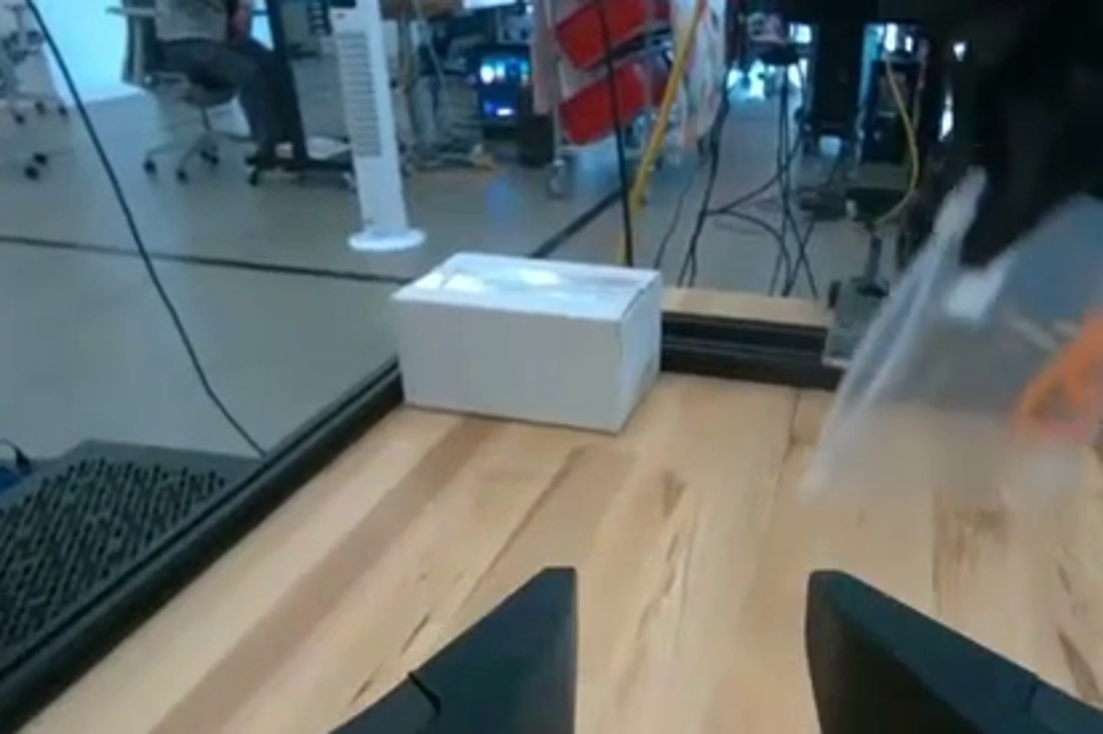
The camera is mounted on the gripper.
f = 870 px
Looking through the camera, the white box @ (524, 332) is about 55.2 cm away.
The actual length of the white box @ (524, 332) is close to 17.9 cm.
